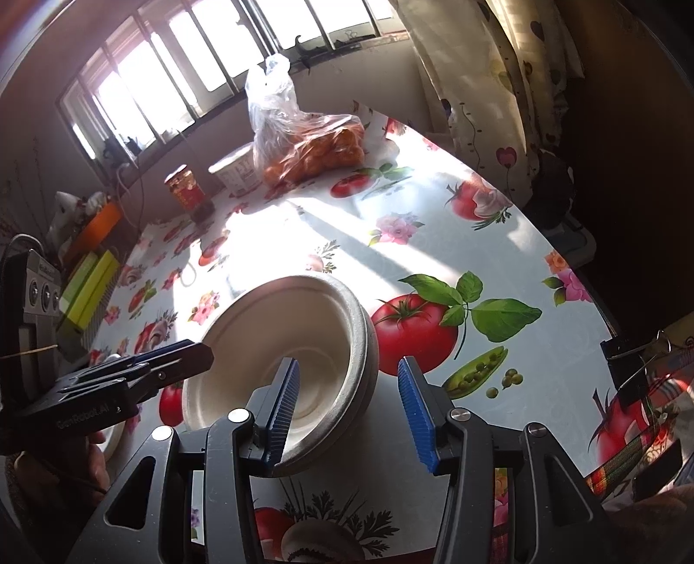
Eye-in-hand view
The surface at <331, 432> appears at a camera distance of 10.2 centimetres.
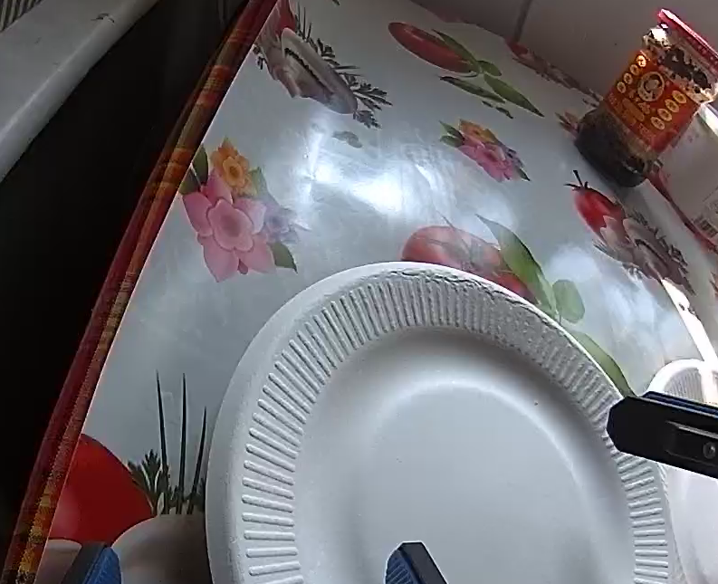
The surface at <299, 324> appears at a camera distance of 15.3 centimetres.
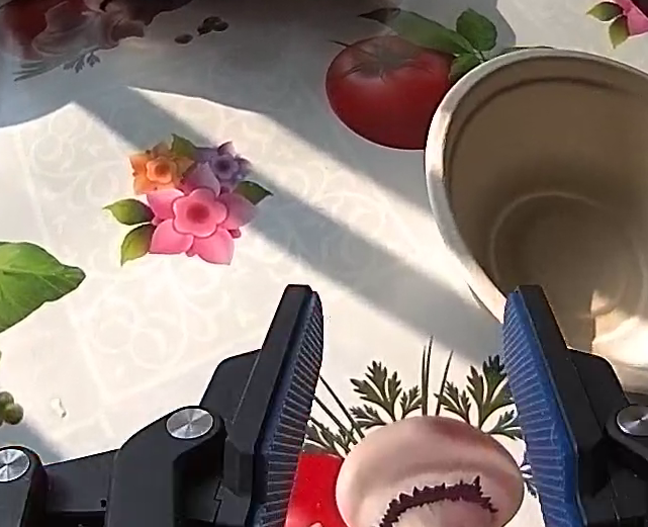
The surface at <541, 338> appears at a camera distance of 9.8 centimetres.
